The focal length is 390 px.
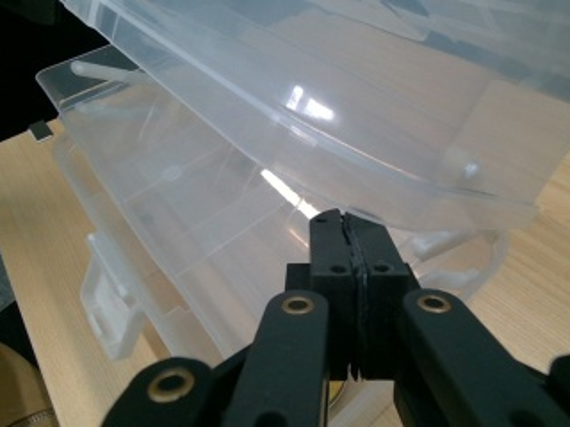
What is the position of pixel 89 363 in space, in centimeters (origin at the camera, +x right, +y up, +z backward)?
(-15.0, -11.6, -30.7)

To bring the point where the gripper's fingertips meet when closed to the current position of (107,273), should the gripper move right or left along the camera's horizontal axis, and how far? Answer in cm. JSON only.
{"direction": "left", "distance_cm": 12.1}

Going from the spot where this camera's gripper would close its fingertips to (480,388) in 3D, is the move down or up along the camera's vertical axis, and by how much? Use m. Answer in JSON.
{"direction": "down", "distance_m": 0.016}

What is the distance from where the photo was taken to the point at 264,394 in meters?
0.051

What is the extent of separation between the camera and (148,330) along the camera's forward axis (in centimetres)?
31.9

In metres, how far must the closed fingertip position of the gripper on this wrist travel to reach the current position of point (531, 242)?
0.290

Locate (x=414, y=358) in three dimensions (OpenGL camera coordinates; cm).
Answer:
(2.2, -2.5, -6.4)

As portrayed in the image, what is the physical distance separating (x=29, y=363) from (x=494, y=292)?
1.336 feet

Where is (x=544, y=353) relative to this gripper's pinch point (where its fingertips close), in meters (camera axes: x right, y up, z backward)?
(0.167, -0.092, -0.149)

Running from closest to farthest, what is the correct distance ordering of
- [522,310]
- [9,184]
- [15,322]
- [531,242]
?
[522,310], [531,242], [15,322], [9,184]

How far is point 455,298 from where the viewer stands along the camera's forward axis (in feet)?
0.229

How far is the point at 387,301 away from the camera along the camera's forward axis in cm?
7.7

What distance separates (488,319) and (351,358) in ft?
0.818

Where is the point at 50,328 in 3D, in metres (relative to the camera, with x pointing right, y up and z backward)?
(-0.195, -0.096, -0.335)

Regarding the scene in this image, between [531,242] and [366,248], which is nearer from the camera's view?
[366,248]

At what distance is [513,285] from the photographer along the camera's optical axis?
29.8 centimetres

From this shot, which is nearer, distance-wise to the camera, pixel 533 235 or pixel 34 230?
pixel 533 235

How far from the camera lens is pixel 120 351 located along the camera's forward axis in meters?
0.252

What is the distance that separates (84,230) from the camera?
0.407 m

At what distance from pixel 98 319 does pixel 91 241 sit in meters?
0.055

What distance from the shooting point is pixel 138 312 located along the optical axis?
0.238 metres

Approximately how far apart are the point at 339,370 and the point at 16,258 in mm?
416

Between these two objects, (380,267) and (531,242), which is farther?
(531,242)

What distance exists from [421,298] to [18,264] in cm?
42.7

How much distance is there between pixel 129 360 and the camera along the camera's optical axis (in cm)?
30.4

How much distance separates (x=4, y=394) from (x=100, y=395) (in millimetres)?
106

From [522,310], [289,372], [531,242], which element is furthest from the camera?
[531,242]
